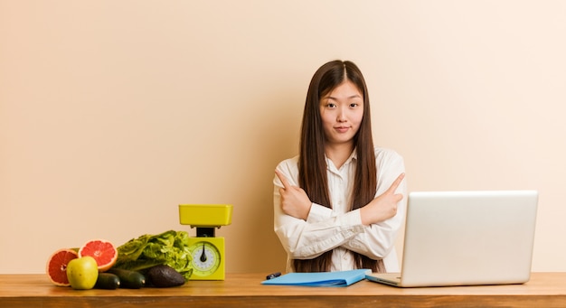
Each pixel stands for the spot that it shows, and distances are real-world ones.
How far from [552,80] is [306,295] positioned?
7.19 ft

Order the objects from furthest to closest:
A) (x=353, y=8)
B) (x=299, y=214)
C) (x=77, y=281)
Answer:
(x=353, y=8) → (x=299, y=214) → (x=77, y=281)

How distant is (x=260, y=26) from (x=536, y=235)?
1708mm

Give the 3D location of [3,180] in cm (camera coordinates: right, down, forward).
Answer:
(-133, 12, 344)

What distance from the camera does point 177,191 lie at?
3475 millimetres

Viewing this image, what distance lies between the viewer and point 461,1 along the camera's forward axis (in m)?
3.55

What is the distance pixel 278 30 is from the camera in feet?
11.4

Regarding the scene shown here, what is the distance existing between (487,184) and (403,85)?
64 centimetres

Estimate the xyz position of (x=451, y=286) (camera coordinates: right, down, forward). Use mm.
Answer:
(494, 390, 2117)

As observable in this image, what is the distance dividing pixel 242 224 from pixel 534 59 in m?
1.65

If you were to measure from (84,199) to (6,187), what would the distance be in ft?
1.21

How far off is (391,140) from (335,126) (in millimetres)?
513

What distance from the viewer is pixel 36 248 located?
3453 mm

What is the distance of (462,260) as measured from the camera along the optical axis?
2.08 metres

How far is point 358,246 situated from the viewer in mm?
2879

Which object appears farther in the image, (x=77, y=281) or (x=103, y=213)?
(x=103, y=213)

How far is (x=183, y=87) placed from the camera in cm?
348

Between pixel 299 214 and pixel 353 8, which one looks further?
pixel 353 8

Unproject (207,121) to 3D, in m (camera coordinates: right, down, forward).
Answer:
(-0.36, -0.16, 3.49)

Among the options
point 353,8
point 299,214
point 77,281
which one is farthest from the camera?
point 353,8

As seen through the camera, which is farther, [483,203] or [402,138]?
[402,138]

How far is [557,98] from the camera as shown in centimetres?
357

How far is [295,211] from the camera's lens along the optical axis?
9.71ft
